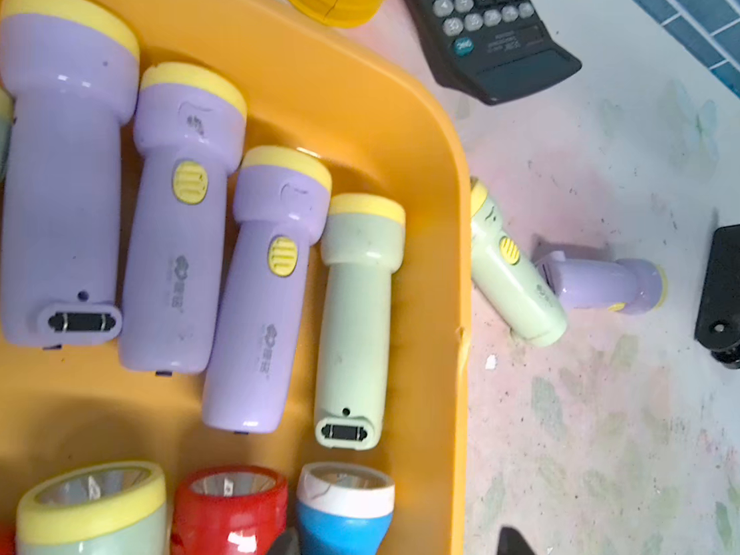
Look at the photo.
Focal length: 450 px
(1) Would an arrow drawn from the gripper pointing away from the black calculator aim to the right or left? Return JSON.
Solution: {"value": "left"}
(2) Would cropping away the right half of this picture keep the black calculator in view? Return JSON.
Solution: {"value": "no"}
